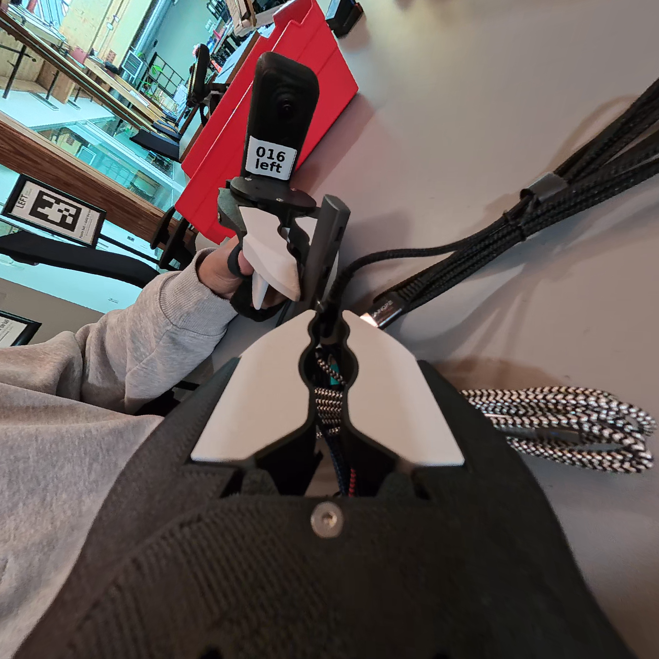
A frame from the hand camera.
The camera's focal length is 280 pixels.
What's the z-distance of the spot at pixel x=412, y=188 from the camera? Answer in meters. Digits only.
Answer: 0.226
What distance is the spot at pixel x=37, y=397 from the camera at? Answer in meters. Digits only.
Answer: 0.287
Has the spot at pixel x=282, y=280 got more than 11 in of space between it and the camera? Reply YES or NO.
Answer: NO.
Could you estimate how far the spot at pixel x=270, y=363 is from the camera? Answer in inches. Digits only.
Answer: 3.7
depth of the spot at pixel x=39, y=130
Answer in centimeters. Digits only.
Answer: 421.3
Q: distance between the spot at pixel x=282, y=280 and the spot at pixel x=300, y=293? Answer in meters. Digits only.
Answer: 0.014
